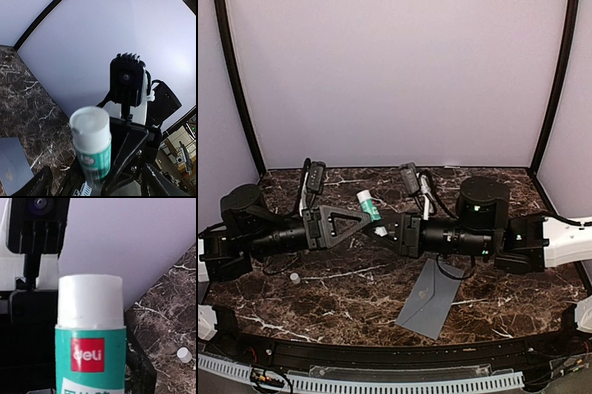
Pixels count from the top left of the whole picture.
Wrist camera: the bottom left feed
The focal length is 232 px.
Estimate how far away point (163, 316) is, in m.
0.55
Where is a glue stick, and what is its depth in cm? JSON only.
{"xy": [90, 366], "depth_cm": 6.5}
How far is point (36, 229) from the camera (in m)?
0.13
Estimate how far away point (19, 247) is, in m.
0.14
